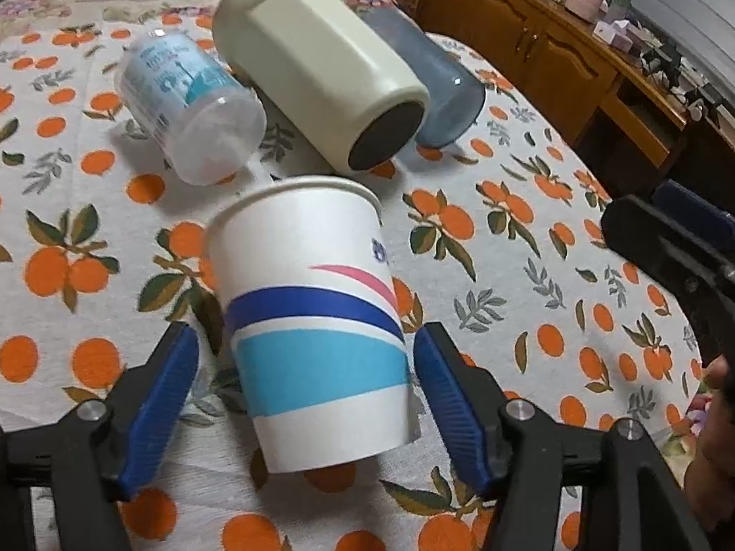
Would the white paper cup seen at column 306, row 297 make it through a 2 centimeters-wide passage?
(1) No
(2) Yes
1
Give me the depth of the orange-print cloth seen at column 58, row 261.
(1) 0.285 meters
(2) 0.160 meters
2
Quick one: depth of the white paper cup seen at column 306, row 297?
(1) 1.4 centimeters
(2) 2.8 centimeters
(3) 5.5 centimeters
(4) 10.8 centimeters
4
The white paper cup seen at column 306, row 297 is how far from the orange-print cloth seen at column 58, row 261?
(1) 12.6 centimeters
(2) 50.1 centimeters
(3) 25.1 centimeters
1
